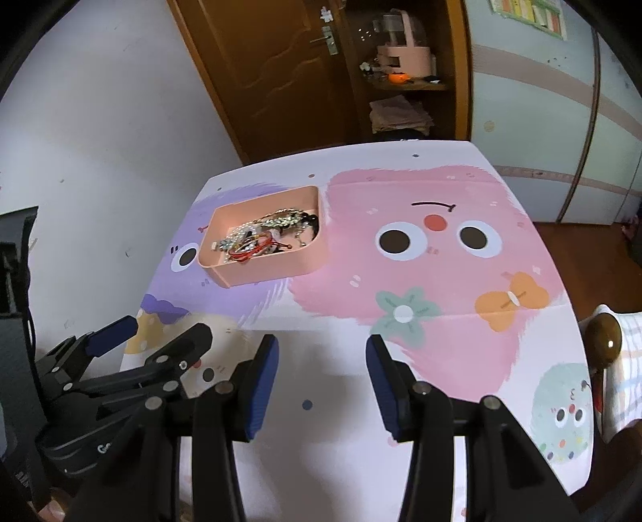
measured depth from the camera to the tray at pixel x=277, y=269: 296mm.
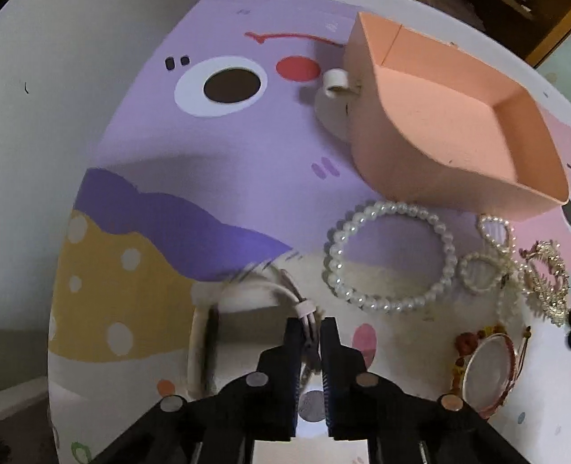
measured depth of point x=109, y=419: 103mm.
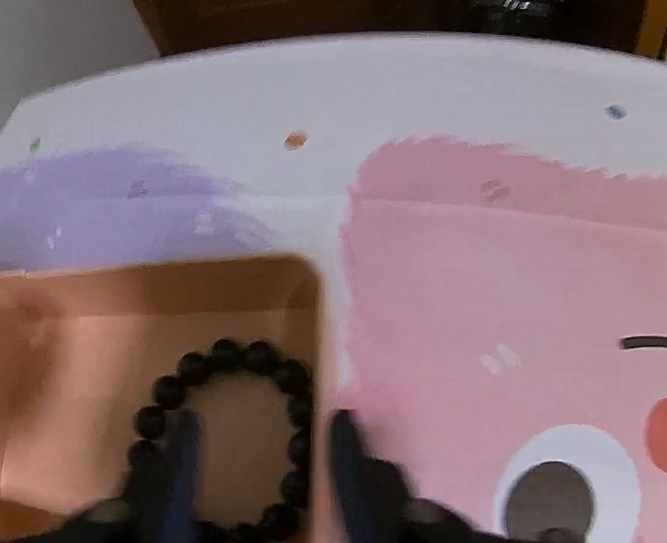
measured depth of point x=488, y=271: 207mm.
